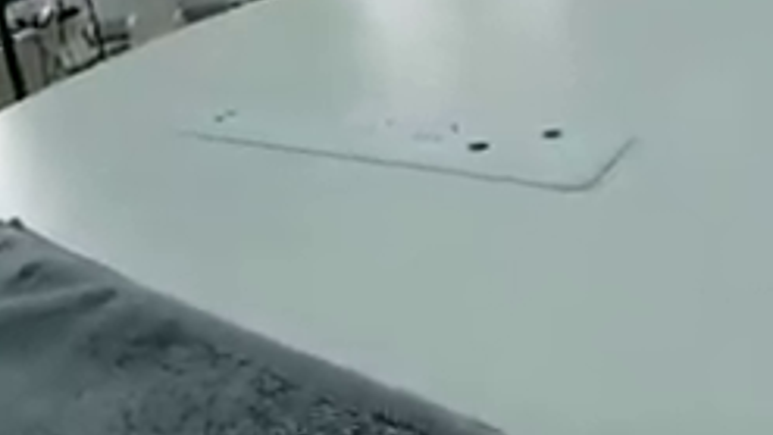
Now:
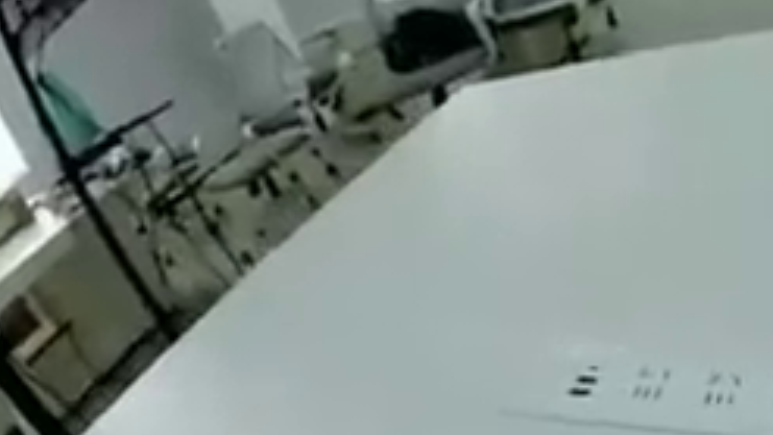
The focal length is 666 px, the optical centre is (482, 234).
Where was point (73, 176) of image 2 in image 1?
[0, 13]
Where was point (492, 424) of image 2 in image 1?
[141, 136]
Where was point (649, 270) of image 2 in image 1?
[338, 58]
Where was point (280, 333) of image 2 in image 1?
[65, 98]
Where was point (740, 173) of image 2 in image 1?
[475, 14]
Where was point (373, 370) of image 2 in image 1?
[101, 113]
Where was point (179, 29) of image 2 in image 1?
out of view
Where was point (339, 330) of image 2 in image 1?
[102, 94]
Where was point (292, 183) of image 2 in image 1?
hidden
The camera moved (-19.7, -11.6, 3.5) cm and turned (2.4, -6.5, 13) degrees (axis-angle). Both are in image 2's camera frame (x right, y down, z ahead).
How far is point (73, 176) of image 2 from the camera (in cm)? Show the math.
Same point in image 1: (0, 13)
Lens distortion: too large to triangulate
Estimated depth ≈ 157.8 cm
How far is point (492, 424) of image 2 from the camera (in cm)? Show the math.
Same point in image 1: (141, 136)
Lens distortion: too large to triangulate
Estimated depth ≈ 39.3 cm
